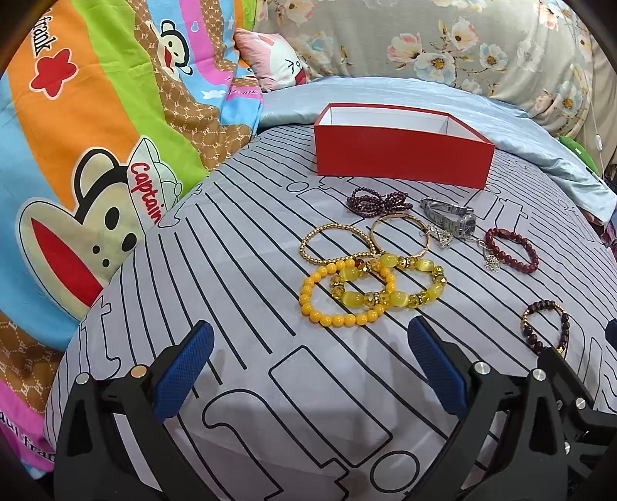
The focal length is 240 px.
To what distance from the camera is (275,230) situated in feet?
0.707

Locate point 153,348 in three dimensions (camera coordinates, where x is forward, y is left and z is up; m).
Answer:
(0.133, 0.112, -0.071)

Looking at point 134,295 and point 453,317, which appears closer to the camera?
point 453,317

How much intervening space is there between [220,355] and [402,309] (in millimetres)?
121

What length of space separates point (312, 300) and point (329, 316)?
0.063ft

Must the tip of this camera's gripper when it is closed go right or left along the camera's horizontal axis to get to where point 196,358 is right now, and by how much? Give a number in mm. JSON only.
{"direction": "left", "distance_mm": 52}

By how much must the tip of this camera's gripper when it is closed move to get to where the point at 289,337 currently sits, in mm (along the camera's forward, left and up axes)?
(9, 12, -19)

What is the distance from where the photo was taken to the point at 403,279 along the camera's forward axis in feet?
0.541

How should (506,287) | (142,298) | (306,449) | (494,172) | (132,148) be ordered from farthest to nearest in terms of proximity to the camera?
1. (494,172)
2. (132,148)
3. (142,298)
4. (506,287)
5. (306,449)

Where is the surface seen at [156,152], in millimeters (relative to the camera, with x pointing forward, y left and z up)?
(240, 196, 126)

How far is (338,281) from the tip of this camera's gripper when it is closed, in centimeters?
4.2

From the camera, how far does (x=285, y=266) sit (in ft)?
0.604

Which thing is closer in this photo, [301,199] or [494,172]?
[301,199]

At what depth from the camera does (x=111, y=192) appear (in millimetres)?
188

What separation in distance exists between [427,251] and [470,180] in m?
0.151

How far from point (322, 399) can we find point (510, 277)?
18.0 centimetres

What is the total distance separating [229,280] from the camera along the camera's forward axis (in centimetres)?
17.7

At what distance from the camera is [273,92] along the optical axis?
2.476 feet

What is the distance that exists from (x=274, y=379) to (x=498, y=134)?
59.9 centimetres

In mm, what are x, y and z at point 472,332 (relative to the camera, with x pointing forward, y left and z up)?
(124, -109, -55)

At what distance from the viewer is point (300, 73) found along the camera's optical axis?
897mm

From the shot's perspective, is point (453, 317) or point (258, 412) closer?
point (258, 412)

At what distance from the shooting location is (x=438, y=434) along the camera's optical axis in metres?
0.084

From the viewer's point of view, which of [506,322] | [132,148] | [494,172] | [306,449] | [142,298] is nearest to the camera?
[306,449]

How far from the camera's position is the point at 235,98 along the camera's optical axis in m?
0.501

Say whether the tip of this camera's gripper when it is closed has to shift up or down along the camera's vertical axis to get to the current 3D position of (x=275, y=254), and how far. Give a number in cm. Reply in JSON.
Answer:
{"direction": "up", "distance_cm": 3.1}

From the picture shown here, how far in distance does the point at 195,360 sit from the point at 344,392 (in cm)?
7.9
